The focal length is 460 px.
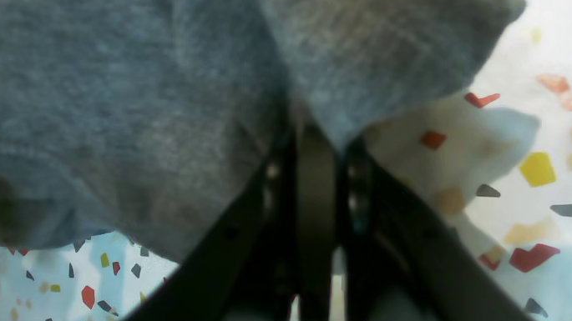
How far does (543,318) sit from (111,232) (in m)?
0.227

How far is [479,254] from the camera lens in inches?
6.58

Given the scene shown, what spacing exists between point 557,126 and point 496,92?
24mm

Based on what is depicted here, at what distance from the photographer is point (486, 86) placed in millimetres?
165

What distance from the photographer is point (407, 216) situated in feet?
0.284

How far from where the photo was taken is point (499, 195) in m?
0.163

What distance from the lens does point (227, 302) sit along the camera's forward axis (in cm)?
6.9

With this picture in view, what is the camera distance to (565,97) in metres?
0.152

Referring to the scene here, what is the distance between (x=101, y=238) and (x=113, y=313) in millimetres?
45

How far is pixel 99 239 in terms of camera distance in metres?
0.278

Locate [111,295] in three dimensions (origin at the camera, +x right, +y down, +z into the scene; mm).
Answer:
(-102, 80, 274)

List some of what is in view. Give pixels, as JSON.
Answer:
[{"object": "t-shirt", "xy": [126, 67]}]

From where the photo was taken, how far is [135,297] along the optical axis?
264 mm

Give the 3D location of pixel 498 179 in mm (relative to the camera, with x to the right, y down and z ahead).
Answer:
(79, 7, 163)

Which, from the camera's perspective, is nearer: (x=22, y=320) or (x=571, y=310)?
(x=571, y=310)

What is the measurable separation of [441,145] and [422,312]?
0.382 ft

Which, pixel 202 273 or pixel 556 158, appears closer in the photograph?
pixel 202 273

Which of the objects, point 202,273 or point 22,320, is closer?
point 202,273
